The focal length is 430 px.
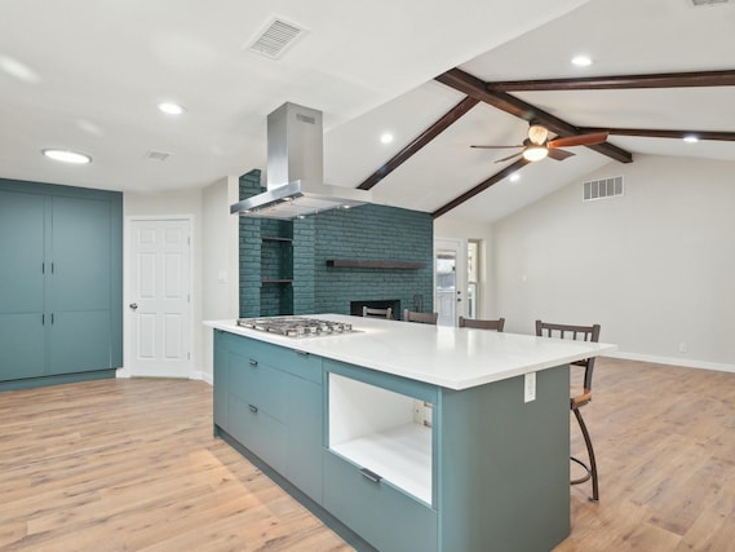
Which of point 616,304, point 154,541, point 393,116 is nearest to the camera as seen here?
point 154,541

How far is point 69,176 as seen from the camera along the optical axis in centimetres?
470

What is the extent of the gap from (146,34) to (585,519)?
3235 millimetres

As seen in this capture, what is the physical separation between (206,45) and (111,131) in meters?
1.65

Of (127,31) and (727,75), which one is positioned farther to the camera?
(727,75)

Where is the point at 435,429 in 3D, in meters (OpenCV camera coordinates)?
(0.24, 0.54, 1.53)

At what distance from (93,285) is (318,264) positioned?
114 inches

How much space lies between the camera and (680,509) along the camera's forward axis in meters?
2.32

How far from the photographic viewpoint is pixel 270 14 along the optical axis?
76.2 inches

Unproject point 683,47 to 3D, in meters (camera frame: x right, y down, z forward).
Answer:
(2.08, -1.51, 2.87)

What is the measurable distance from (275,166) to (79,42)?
128 centimetres

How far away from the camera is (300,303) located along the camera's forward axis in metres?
5.56

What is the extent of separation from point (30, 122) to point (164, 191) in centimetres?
236

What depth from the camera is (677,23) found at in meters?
2.57

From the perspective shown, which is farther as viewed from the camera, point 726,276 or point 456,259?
point 456,259

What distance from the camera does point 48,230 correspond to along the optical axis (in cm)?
503

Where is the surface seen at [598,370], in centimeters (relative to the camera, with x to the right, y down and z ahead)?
(311, 127, 584)

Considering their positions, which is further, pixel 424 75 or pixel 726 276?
pixel 726 276

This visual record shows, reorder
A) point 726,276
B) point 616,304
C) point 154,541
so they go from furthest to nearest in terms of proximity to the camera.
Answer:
point 616,304
point 726,276
point 154,541

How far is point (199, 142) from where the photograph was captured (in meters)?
3.70

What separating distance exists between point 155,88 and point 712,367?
23.8 ft

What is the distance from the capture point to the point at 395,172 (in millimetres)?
6122

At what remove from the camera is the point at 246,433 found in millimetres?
2874
